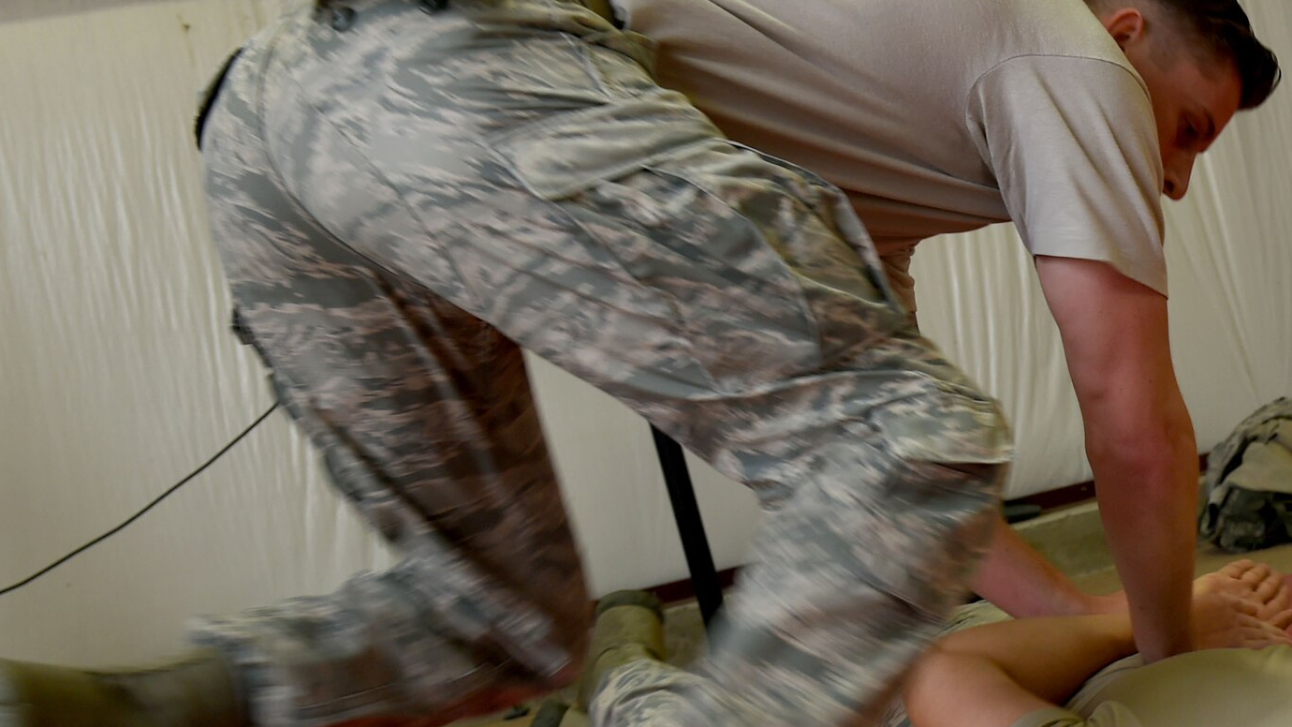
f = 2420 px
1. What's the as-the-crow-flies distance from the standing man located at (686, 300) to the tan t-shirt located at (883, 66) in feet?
1.2 ft.
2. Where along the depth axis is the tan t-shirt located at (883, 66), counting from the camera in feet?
7.3 ft.
